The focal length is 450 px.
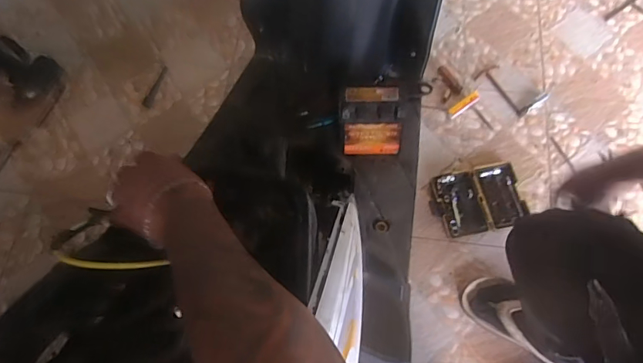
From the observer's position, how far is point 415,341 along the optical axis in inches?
35.80

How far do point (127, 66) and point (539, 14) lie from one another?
1.11 m

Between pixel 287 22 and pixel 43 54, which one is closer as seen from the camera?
pixel 287 22

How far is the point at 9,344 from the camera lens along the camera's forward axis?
35.9 centimetres

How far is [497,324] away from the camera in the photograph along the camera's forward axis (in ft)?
2.90

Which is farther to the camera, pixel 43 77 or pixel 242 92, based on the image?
pixel 43 77

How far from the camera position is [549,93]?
43.98 inches

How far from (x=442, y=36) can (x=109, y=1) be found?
92.5cm

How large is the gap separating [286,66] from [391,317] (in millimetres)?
578

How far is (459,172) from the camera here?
1027 millimetres

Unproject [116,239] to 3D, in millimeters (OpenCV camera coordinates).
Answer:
(-227, 64, 497)

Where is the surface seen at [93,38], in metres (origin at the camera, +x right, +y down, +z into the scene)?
(-0.615, -0.386, 1.209)

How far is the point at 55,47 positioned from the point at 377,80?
0.89m

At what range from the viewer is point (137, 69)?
116.5cm

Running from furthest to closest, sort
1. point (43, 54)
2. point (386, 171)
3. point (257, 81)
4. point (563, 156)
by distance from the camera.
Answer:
point (43, 54) → point (563, 156) → point (257, 81) → point (386, 171)

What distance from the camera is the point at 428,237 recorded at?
3.241 ft

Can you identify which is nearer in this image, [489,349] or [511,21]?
[489,349]

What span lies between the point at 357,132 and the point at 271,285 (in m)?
0.49

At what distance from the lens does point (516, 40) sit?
119.0 centimetres

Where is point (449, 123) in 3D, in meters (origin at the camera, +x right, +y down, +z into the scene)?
(0.314, -0.142, 1.105)

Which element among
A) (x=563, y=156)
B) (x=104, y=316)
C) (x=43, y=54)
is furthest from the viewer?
(x=43, y=54)

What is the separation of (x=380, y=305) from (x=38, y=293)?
1.201ft

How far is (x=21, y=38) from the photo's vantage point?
4.088ft
